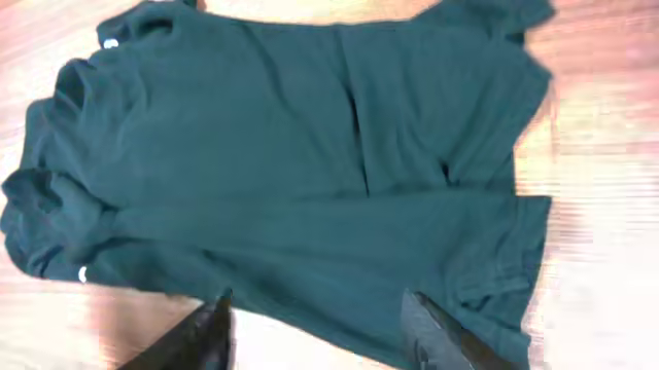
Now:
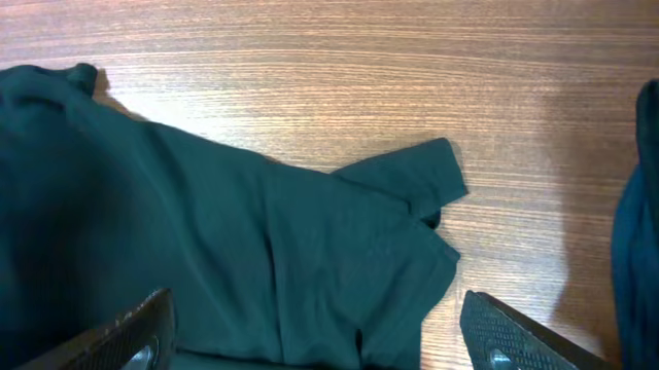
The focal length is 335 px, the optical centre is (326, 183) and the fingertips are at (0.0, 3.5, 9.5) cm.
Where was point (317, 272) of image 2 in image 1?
[398, 111]
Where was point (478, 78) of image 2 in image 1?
out of view
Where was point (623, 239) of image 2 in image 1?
out of view
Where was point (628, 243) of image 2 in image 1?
out of view
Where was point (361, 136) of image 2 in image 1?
out of view
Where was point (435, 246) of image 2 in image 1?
[520, 59]
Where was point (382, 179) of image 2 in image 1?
[457, 13]
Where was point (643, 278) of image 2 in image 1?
out of view
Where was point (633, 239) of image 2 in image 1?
out of view
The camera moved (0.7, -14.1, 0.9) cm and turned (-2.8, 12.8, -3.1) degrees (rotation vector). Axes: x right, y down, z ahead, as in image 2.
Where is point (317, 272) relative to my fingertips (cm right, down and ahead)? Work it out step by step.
Match in image 1: (398, 111)
Lens distortion: small
With the camera's turn undone = (398, 111) rotated by (2.8, -12.8, 3.1) degrees = (327, 98)
Disparity in y = 98 - 272 = -174 px
Pixels from centre = 98 - 183 = -85 px
Depth = (focal length · move down - pixels from centre · move ahead) / disparity = (335 · (-14.1) - (-85) · 0.9) / (-174) = (-4723.5 - (-76.5)) / (-174) = -4647 / (-174) = 26.7 cm
Right of the camera = (x - centre x) · depth / focal length = (317 - 326) · 26.7 / 335 = -0.7 cm
Down from the camera = (y - centre y) · depth / focal length = (272 - 183) · 26.7 / 335 = 7.1 cm
From the fingertips = (right, down, depth) - fingertips = (-0.7, 7.1, 26.7) - (0.0, 3.5, 9.5) = (-0.7, 3.6, 17.2) cm
Is that point where the fingertips would close? no
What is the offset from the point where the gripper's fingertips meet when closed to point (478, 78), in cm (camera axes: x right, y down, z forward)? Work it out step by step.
Match in image 1: out of view, so can't triangulate
Depth by eye ≈ 27.6 cm
Right of the camera ≈ 12.6 cm
Down from the camera ≈ -8.8 cm
From the fingertips = (right, down, depth) - fingertips = (12.6, -8.8, 27.6) - (0.0, 3.5, 9.5) = (12.6, -12.3, 18.1) cm
Is that point where the fingertips would close? no
